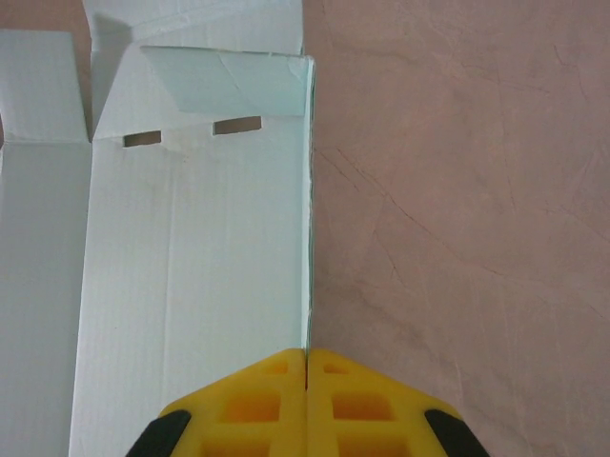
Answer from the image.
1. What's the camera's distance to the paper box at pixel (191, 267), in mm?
152 mm
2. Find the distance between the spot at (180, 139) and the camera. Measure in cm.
16.1 cm
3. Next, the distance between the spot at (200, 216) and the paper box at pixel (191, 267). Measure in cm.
2.1 cm
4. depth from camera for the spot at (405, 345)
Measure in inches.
6.2 in
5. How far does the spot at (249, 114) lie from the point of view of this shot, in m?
0.162 m
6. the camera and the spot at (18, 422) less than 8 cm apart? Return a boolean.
false
